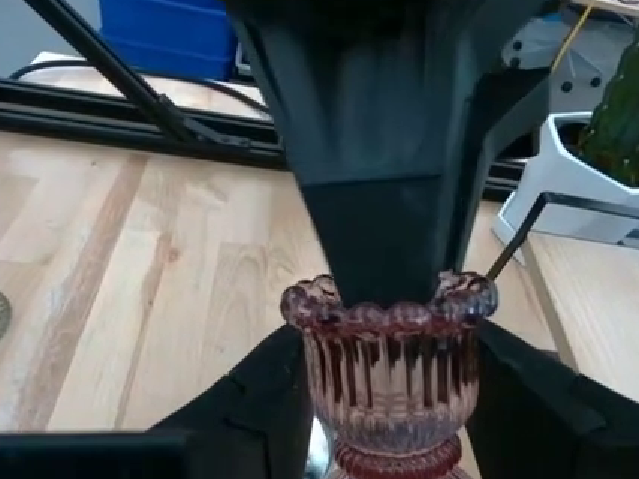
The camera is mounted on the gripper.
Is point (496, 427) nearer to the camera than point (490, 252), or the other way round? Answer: point (496, 427)
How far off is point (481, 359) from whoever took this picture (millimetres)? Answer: 85
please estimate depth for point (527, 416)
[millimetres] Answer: 68
